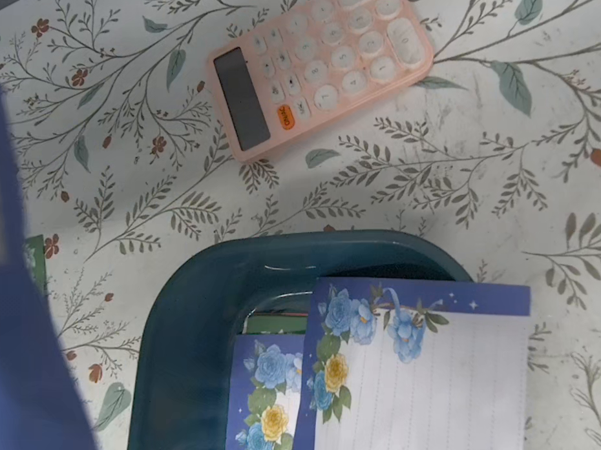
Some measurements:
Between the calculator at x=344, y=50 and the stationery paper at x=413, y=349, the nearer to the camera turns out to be the stationery paper.
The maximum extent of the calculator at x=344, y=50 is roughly 14 centimetres.
